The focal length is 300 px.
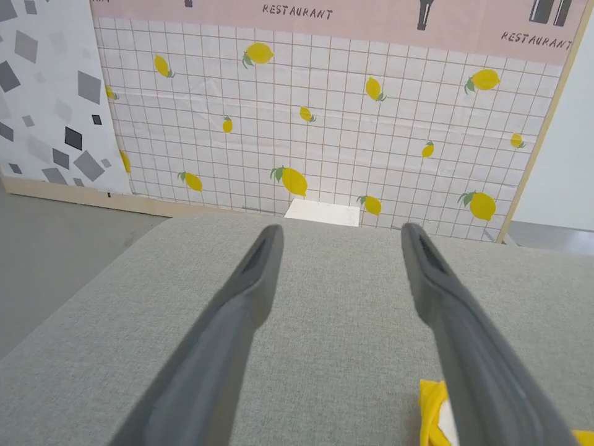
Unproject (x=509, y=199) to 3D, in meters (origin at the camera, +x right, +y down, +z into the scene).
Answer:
(0.636, -0.071, 0.836)

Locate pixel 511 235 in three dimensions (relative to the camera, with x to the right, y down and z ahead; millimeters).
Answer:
(806, 47, 1054)

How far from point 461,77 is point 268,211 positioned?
0.685 metres

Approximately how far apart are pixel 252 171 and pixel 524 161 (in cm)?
79.9

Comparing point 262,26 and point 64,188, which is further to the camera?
point 64,188

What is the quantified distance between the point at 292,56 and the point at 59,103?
73.8 centimetres

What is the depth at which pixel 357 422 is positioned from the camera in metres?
0.216

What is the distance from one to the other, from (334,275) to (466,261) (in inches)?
7.07

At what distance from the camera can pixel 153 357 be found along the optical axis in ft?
0.885

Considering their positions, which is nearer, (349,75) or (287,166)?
(349,75)

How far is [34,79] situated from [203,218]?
2.911 feet

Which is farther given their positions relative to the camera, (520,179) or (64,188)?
(64,188)

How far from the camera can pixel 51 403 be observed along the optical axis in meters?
0.238

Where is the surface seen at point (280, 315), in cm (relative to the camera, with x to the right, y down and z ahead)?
(-1.6, 9.1, 30.3)

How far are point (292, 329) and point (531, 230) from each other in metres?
1.162

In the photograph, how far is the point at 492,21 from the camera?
0.640 m

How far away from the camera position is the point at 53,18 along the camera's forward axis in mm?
829

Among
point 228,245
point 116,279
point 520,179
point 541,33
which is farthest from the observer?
point 520,179

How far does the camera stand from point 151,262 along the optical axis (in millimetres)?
383

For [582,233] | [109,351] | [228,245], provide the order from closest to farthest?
[109,351] < [228,245] < [582,233]

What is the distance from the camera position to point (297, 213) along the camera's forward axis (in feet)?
2.990

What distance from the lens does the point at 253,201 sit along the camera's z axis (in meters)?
1.022

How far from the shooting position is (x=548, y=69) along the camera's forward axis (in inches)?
25.87
